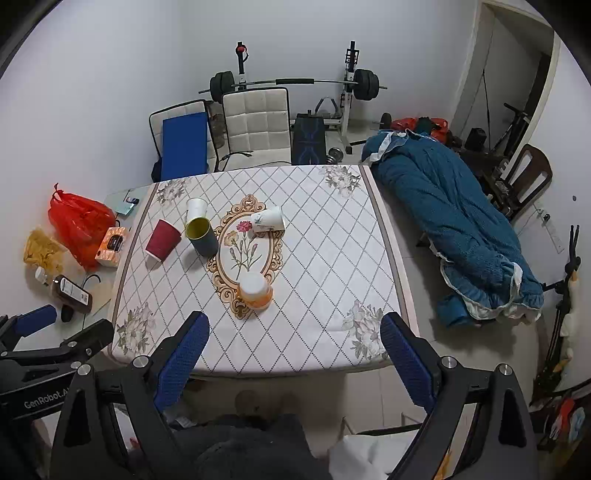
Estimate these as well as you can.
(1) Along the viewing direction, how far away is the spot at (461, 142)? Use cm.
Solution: 243.2
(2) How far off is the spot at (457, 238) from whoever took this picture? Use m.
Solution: 1.142
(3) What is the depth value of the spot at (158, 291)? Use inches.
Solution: 23.8
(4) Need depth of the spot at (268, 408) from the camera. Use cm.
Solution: 105.0
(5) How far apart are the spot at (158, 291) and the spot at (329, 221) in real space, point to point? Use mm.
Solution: 603
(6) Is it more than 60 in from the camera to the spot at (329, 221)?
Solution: Nope.
